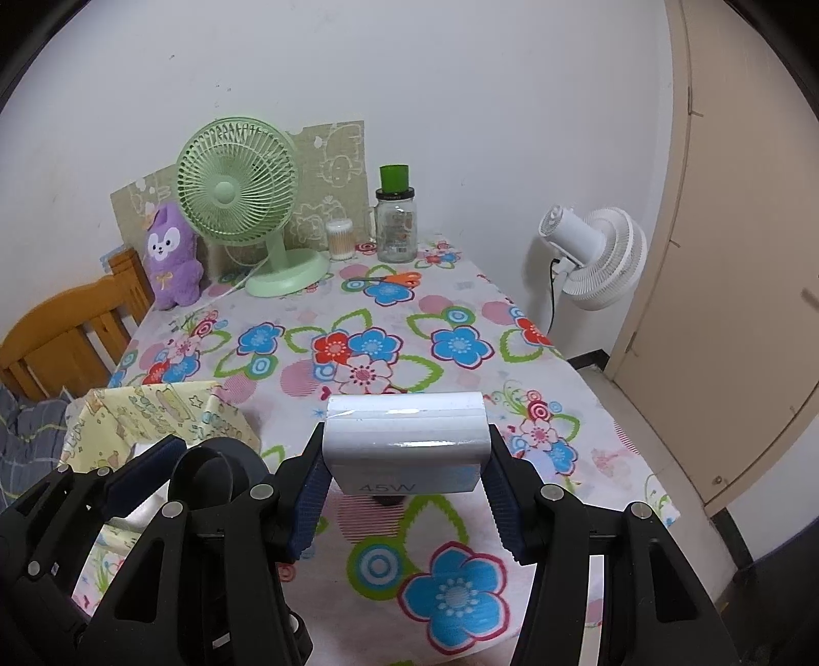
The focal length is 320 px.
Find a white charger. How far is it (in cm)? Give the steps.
Location: (404, 440)
Opposite edges: (322, 447), (490, 443)
Apparent size = sqrt((490 - 322)^2 + (447 - 443)^2) = 168 px
True size ≈ 5.5 cm
Depth = focal length * true size / apparent size = 320 * 5.5 / 168 = 10.5 cm
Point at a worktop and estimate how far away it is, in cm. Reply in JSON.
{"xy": [409, 318], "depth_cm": 45.2}
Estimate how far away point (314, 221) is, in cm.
62.5
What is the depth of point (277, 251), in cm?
53.3
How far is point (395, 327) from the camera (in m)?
0.437
